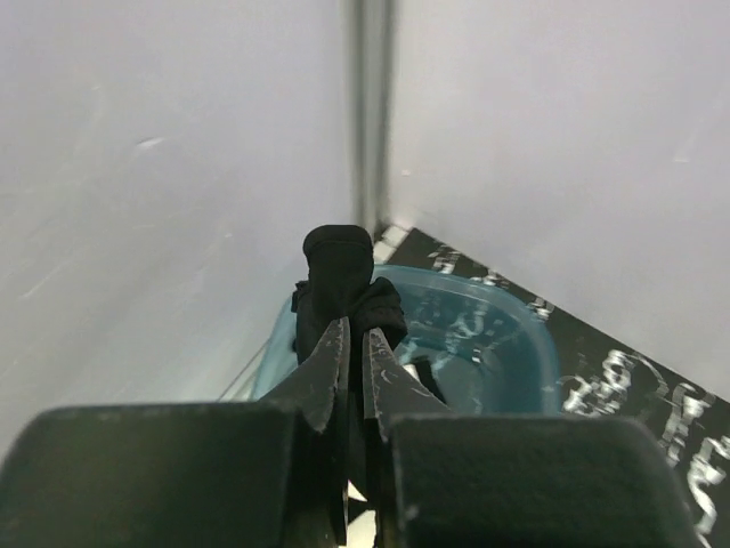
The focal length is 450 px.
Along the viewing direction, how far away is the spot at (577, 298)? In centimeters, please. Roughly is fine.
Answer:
About 47 cm.
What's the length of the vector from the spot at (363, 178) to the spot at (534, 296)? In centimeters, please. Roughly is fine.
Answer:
About 23 cm.
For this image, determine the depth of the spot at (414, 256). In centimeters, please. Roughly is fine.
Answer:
About 53 cm.
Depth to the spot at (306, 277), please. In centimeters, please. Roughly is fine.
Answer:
About 50 cm.
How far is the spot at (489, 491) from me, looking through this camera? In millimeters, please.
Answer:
About 32 mm.
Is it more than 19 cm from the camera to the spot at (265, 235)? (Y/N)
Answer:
Y.
